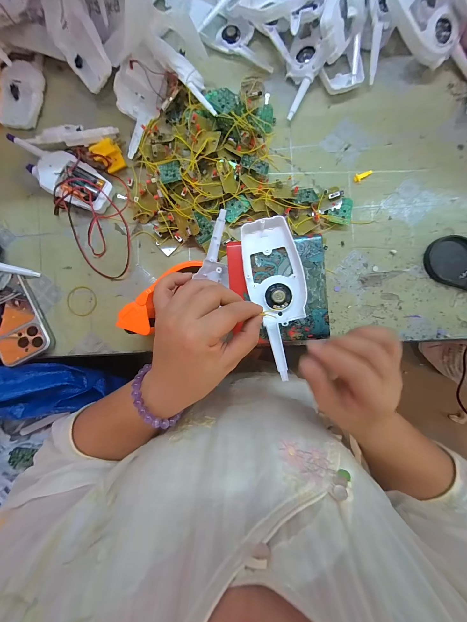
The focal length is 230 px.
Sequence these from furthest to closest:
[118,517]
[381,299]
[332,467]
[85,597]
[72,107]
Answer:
[72,107]
[381,299]
[332,467]
[118,517]
[85,597]

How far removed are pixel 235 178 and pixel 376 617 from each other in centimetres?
43.4

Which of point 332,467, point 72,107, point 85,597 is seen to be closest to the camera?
point 85,597

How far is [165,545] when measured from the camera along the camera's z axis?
6.12 inches

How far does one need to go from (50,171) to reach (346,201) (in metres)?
0.431

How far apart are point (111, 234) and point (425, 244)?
0.473 meters

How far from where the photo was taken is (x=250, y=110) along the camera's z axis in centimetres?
33.5

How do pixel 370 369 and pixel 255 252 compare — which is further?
pixel 255 252

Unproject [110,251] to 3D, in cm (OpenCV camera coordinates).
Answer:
(-19.9, -9.6, 36.9)

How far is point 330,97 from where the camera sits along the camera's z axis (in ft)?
1.116

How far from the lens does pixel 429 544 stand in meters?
0.182

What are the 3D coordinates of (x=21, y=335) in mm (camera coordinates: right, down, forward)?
(-326, 38, 350)

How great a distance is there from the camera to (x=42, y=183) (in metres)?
0.330

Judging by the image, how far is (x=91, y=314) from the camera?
0.366 metres

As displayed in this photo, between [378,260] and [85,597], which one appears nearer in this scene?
[85,597]

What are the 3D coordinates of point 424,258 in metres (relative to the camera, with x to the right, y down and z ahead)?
(0.273, -0.075, 0.326)

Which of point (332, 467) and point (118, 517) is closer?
point (118, 517)

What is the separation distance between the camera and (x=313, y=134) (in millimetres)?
344

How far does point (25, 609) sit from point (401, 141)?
59.5 cm

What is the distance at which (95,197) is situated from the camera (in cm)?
34.1

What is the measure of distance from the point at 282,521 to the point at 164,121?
0.512m

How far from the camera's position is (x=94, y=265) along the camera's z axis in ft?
1.199

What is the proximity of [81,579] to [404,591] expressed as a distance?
0.203 metres
